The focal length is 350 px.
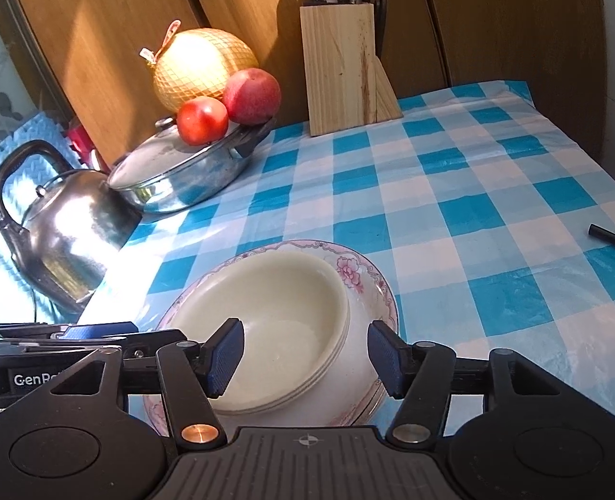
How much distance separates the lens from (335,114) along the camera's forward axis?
0.559m

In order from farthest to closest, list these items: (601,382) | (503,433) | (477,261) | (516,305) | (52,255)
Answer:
(52,255) → (477,261) → (516,305) → (601,382) → (503,433)

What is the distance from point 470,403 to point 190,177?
0.434m

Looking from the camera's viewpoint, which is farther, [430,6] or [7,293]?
[7,293]

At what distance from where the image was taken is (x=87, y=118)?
26.45 inches

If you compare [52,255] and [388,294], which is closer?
[388,294]

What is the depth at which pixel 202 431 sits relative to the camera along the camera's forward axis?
5.7cm

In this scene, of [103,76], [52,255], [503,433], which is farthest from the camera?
[103,76]

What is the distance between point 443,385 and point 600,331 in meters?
0.217

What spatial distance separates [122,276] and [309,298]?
1.119 feet

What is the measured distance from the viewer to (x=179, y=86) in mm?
462

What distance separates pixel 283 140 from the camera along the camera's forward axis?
61.8 centimetres

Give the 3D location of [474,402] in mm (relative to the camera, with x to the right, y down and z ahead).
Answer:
(104, 95, 191)

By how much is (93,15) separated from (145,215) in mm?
442

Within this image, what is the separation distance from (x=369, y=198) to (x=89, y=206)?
1.449 ft

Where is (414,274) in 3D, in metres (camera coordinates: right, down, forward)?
(0.091, 0.021, 0.295)

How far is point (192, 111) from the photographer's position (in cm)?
42.2

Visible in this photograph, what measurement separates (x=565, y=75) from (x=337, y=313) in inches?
27.70

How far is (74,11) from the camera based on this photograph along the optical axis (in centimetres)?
49.4

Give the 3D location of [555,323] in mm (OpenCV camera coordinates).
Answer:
(180, 54, 212)

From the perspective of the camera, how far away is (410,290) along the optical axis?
284 mm

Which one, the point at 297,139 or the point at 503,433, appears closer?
the point at 503,433

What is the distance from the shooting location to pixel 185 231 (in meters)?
0.481
